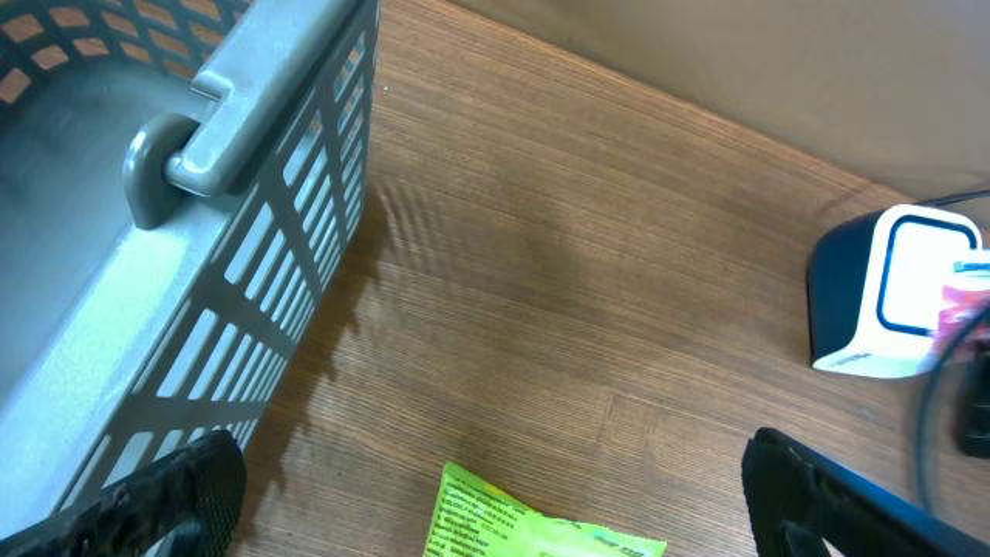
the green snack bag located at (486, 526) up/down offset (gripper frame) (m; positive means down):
0.20
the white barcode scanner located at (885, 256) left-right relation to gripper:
right
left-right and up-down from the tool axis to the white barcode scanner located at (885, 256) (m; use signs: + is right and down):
(0.28, 0.07)
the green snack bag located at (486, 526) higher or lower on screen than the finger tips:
lower
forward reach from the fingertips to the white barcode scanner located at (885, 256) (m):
0.26
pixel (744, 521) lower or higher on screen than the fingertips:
lower
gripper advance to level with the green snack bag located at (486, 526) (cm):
14
